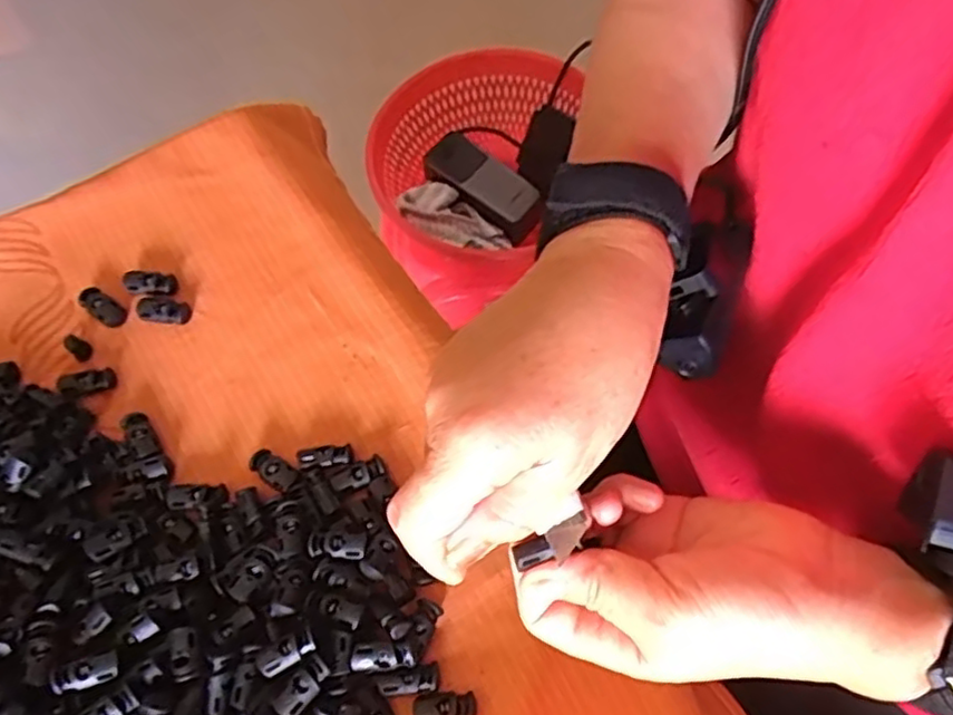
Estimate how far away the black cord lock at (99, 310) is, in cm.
40.9
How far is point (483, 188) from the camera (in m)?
0.767
